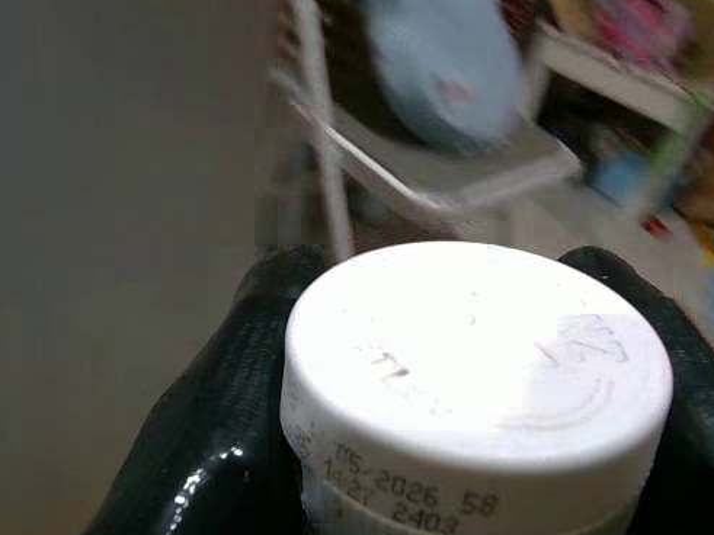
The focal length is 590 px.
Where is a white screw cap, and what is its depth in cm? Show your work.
Pixel: (474, 383)
Edges: (279, 417), (666, 417)
Apparent span = 666 - 279 = 387 px
Real span ≈ 3.8 cm
Depth = focal length · real span / apparent span = 590 · 3.8 / 387 = 5.8 cm
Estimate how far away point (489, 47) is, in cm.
93.3
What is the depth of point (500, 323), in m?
0.064
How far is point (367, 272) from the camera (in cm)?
7.1
